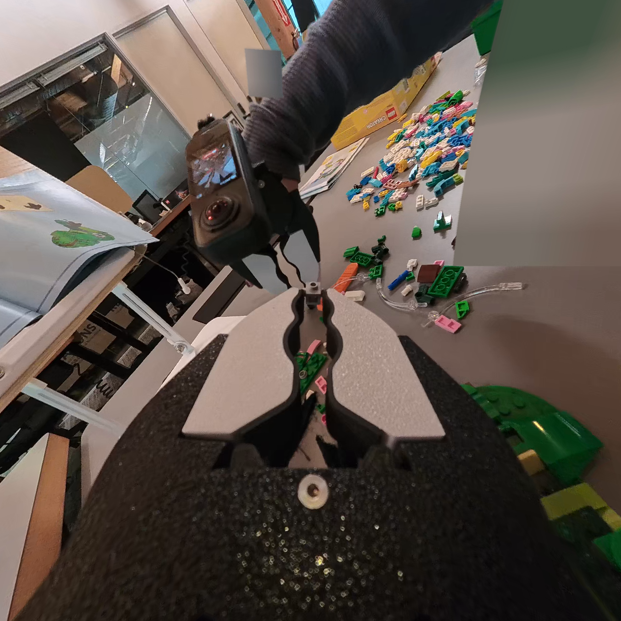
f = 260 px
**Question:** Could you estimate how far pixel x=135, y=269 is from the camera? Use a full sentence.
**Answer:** The distance from the camera to pixel x=135, y=269 is 144.6 centimetres.

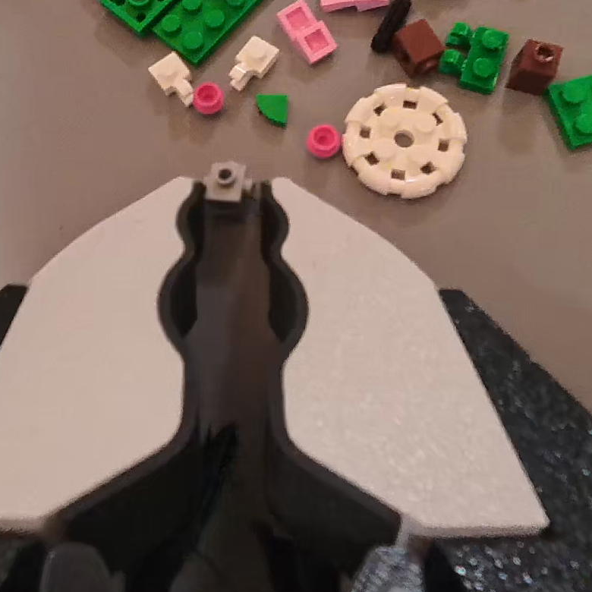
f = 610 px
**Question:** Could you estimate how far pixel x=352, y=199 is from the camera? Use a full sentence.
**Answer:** The distance from the camera to pixel x=352, y=199 is 14.6 centimetres.

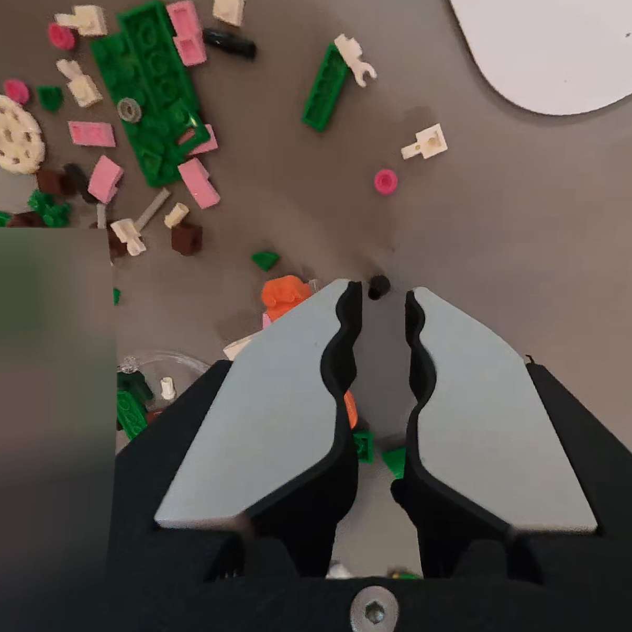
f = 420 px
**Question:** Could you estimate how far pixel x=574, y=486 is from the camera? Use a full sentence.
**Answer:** The distance from the camera to pixel x=574, y=486 is 6.2 centimetres.

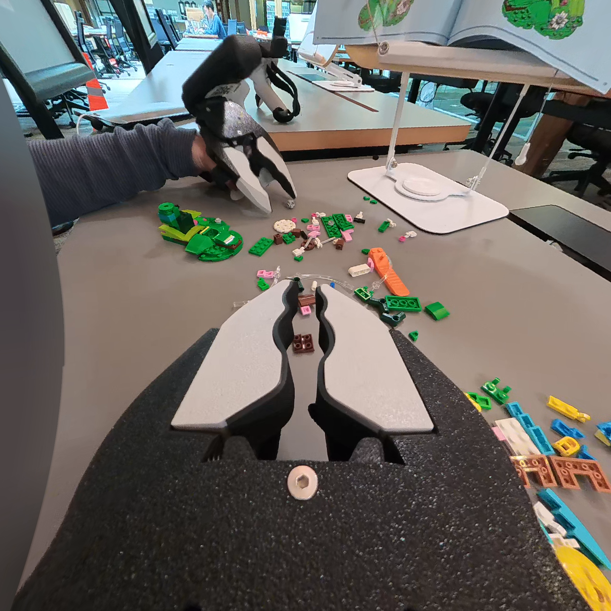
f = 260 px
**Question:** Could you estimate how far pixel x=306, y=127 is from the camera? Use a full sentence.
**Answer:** The distance from the camera to pixel x=306, y=127 is 50.4 centimetres.

